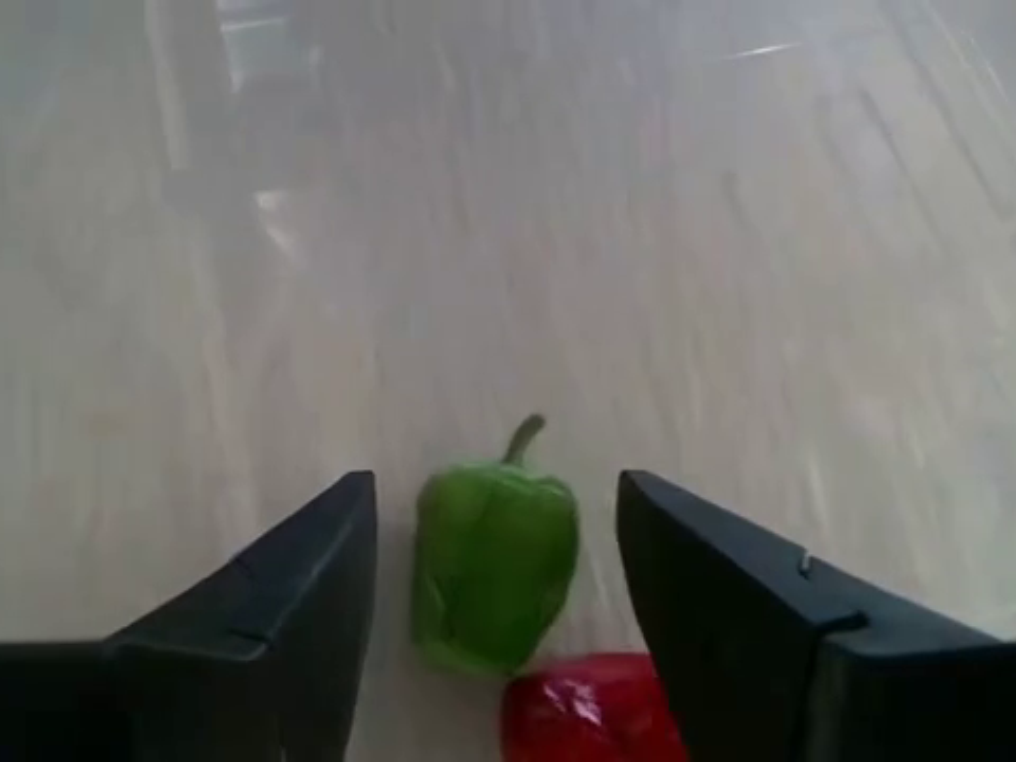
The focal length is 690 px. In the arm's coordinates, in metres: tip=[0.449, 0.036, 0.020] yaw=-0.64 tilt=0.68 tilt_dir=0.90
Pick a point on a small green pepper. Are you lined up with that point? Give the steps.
Small green pepper: at (494, 561)
Spot straight below the gripper: (511, 499)
Error right in the image ≈ -0.003 m
Error up in the image ≈ -0.010 m
Image right, in the arm's axes = (cos(yaw), sin(yaw)) = (cos(-0.64), sin(-0.64)) = (0.802, -0.597)
Image up, in the arm's axes = (-sin(yaw), cos(yaw)) = (0.597, 0.802)
Move = error right * image right + error up * image up = -0.003 * (0.802, -0.597) + (-0.010) * (0.597, 0.802) = (-0.008, -0.006) m
Target = tip + move = (0.449, 0.036) + (-0.008, -0.006) = (0.441, 0.030) m
Length of the move = sqrt((-0.008)^2 + (-0.006)^2) = 0.010 m
Lined up (within 0.02 m)? 0.010 < 0.02, so yes
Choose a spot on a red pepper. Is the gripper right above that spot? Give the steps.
Red pepper: at (593, 710)
Spot straight below the gripper: (511, 499)
Error right in the image ≈ 0.012 m
Error up in the image ≈ -0.031 m
Image right, in the arm's axes = (cos(yaw), sin(yaw)) = (cos(-0.64), sin(-0.64)) = (0.802, -0.597)
Image up, in the arm's axes = (-sin(yaw), cos(yaw)) = (0.597, 0.802)
Move = error right * image right + error up * image up = 0.012 * (0.802, -0.597) + (-0.031) * (0.597, 0.802) = (-0.009, -0.032) m
Target = tip + move = (0.449, 0.036) + (-0.009, -0.032) = (0.440, 0.004) m
Length of the move = sqrt((-0.009)^2 + (-0.032)^2) = 0.033 m
Lined up (within 0.02 m)? 0.033 >= 0.02, so no
